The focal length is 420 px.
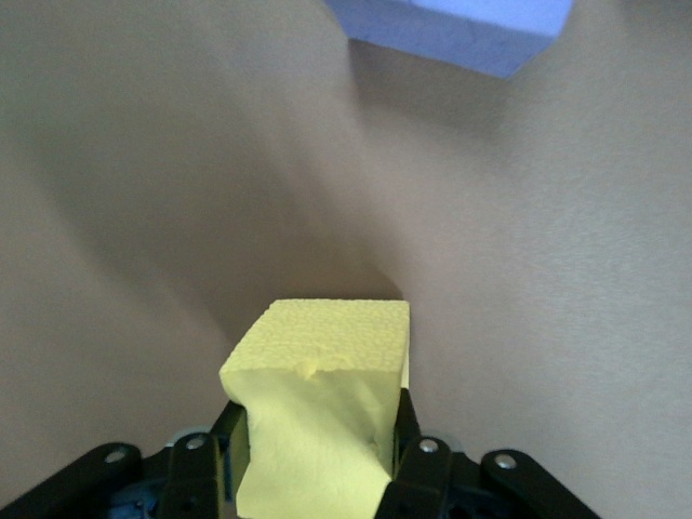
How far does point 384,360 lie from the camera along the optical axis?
5.17 inches

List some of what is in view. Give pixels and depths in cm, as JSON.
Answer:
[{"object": "yellow block", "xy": [319, 415], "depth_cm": 13.2}]

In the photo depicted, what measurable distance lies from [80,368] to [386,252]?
0.566 ft

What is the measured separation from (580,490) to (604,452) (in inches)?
0.90

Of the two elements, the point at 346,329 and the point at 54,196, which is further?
the point at 54,196

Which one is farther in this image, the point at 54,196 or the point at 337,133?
the point at 54,196

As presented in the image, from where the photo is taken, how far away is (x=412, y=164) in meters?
0.165

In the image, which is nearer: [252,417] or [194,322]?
[252,417]

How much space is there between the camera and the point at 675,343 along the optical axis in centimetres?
16.8

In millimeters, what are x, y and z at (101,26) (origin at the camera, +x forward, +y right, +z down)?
(168, -101, -96)

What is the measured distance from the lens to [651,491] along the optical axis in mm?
187

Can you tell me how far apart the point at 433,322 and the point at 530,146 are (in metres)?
0.080

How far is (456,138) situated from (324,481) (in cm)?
13.2

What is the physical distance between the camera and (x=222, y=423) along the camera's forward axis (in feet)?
0.425

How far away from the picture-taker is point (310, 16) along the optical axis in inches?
6.12

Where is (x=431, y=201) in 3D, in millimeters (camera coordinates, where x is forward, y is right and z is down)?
(167, 33, -25)

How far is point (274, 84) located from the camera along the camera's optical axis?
16.4 centimetres

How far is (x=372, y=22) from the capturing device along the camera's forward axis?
12.7cm
